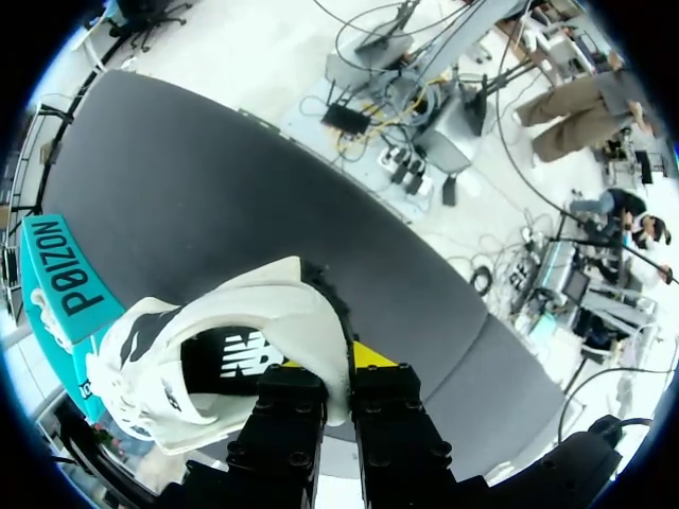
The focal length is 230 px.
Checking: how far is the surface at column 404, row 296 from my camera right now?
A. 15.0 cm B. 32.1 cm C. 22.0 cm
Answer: B
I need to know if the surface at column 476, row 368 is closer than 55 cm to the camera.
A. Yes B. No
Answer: A
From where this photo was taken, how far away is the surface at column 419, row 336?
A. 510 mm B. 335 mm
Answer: B
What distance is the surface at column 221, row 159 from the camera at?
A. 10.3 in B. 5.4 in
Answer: A
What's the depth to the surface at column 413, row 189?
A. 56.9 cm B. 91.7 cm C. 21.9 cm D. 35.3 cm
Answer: B
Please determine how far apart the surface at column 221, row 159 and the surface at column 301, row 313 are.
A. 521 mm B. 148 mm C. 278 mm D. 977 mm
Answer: C
